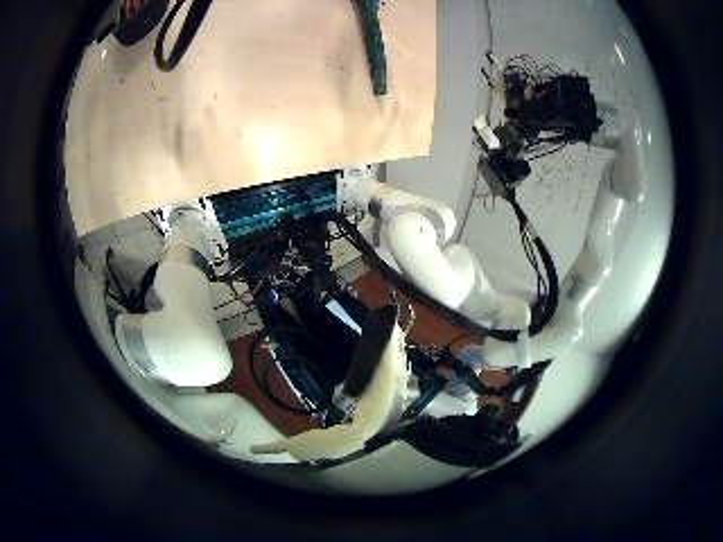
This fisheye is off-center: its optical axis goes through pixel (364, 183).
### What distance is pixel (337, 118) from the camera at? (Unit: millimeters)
388 millimeters

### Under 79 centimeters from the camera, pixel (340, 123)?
yes

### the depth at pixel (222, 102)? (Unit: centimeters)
22 centimeters

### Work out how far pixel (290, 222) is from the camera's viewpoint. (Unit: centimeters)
42 centimeters

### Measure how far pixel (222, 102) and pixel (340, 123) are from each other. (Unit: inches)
10 inches

